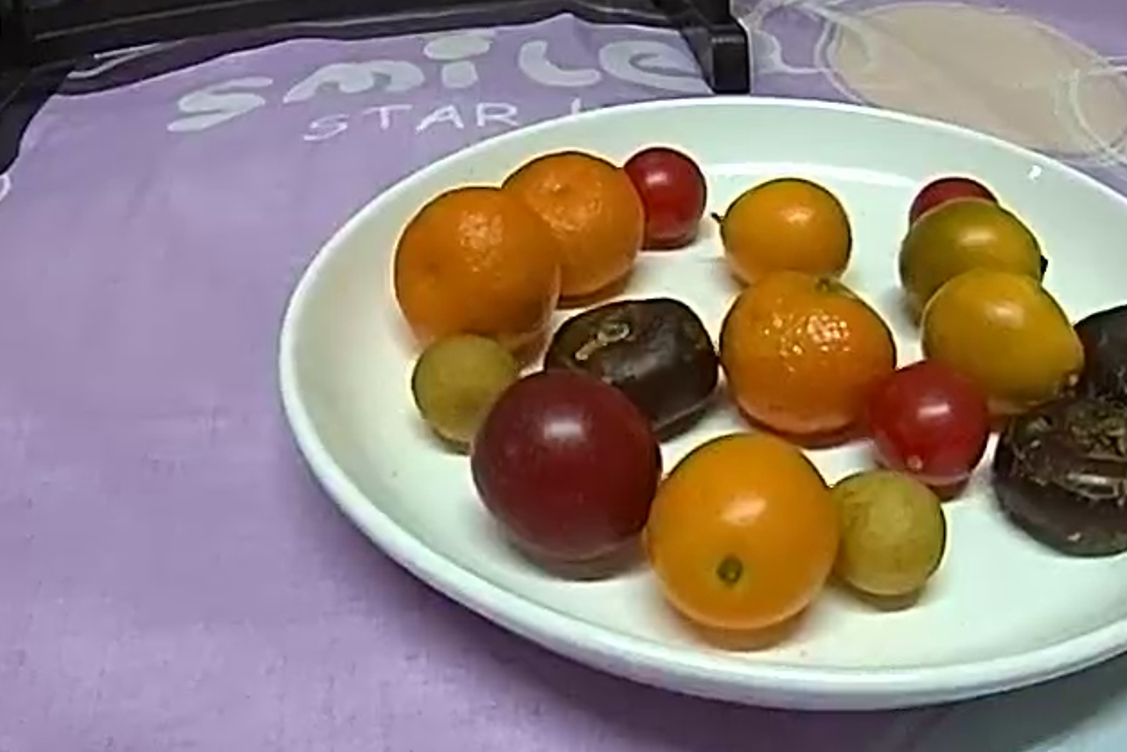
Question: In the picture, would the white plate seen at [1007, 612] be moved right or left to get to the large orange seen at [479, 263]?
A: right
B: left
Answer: B

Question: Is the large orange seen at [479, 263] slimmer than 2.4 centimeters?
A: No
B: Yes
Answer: A

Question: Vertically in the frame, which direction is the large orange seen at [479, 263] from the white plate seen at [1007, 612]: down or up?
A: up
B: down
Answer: A

